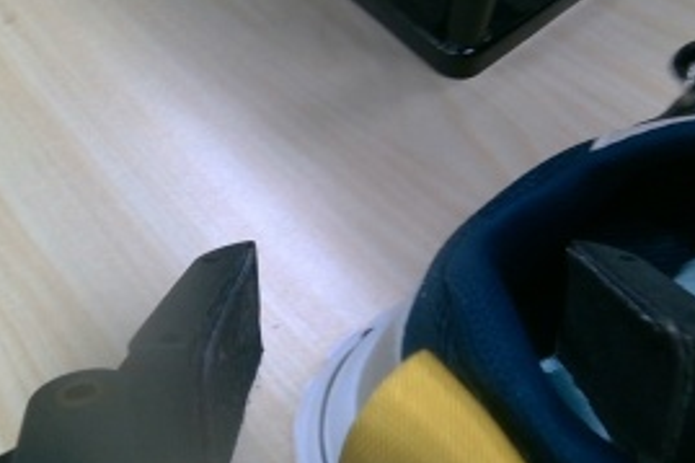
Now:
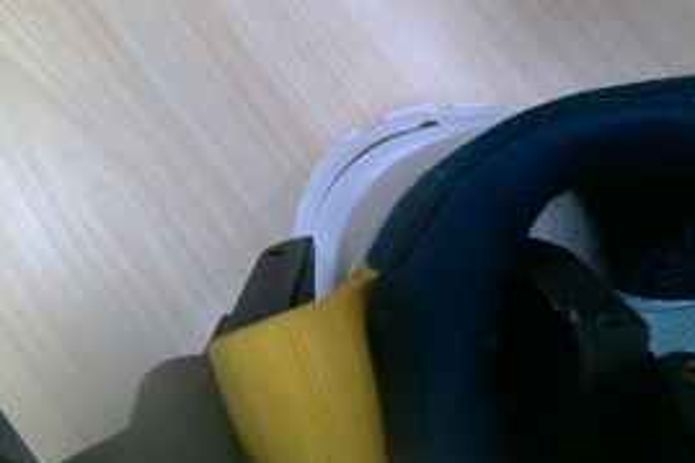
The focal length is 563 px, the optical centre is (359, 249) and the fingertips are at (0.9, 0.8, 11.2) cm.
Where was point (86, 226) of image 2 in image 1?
out of view
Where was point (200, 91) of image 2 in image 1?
[77, 245]
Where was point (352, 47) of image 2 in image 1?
[216, 212]
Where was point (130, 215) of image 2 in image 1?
out of view
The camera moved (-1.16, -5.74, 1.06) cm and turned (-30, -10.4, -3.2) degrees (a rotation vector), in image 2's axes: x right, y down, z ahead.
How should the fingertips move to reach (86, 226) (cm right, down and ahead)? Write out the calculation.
Same point in image 1: out of view, so can't triangulate
Depth: about 17.4 cm
Right of the camera = (x - centre x) * depth / focal length = (86 - 359) * 17.4 / 563 = -8.4 cm
Down from the camera = (y - centre y) * depth / focal length = (226 - 249) * 17.4 / 563 = -0.7 cm
Offset = (right, down, depth) - fingertips = (-8.4, -0.7, 17.4) - (0.9, 0.8, 11.2) = (-9.3, -1.5, 6.2) cm
Between the fingers? no
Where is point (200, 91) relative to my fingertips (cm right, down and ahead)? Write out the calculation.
Same point in image 1: (77, 245)
Lens distortion: small
Without the rotation = (77, 245) rotated by (30, 10.4, 3.2) degrees = (173, -84)
Disparity in y = -84 - 91 = -175 px
Pixels from centre = -84 - 249 = -333 px
Depth = (focal length * move down - pixels from centre * move ahead) / disparity = (563 * (-5.74) - (-333) * 1.06) / (-175) = (-3231.62 - (-352.98)) / (-175) = -2878.64 / (-175) = 16.4 cm
Right of the camera = (x - centre x) * depth / focal length = (200 - 359) * 16.4 / 563 = -4.6 cm
Down from the camera = (y - centre y) * depth / focal length = (91 - 249) * 16.4 / 563 = -4.6 cm
Offset = (right, down, depth) - fingertips = (-4.6, -4.6, 16.4) - (0.9, 0.8, 11.2) = (-5.5, -5.4, 5.2) cm
Between the fingers? no
